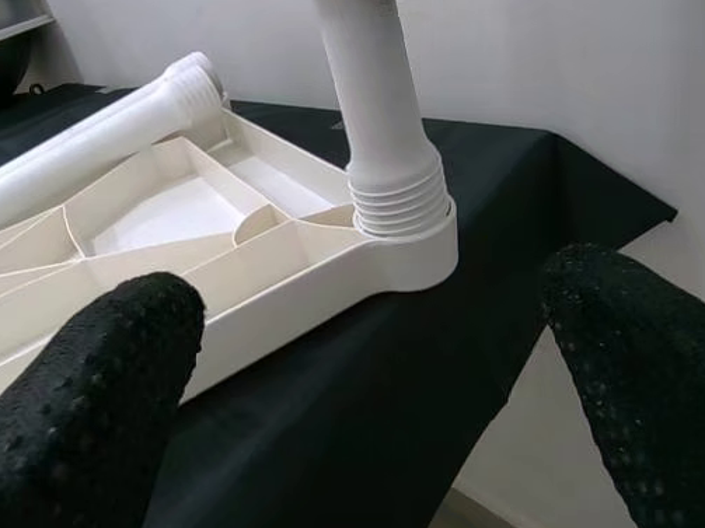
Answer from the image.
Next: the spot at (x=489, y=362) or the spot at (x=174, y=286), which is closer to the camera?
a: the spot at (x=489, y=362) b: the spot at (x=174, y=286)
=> b
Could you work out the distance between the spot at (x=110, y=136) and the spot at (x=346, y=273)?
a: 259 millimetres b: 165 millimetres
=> a
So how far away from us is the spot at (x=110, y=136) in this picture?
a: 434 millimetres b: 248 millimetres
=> a
